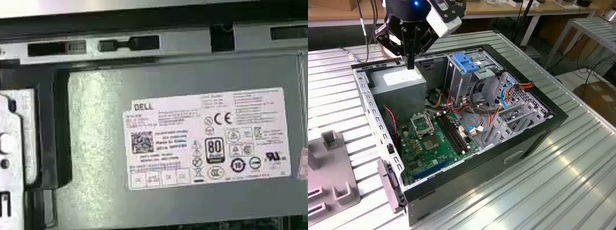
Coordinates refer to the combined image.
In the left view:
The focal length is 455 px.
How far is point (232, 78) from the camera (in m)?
0.217
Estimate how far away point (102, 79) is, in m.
0.215
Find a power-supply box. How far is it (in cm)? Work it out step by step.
Pixel: (190, 142)
Opposite edges: (175, 63), (187, 223)
Size in pixels = √((187 − 175)² + (223 − 63)²) = 160 px
Real size ≈ 7.6 cm
Distance from the camera = focal length × real size / size in pixels = 455 × 7.6 / 160 = 21.6 cm
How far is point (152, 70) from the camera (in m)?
0.216
